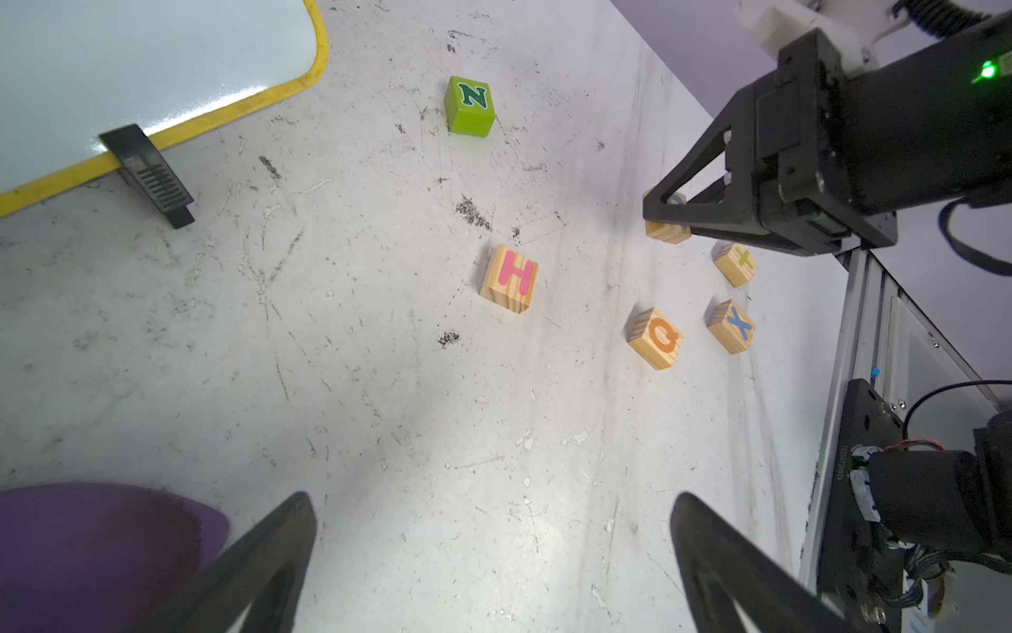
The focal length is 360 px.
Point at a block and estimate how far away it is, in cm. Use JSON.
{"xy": [469, 95], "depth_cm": 24.5}
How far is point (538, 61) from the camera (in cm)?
32.1
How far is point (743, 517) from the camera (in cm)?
24.9
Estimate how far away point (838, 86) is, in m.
0.161
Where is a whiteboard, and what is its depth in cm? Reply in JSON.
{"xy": [107, 64], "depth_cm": 13.5}
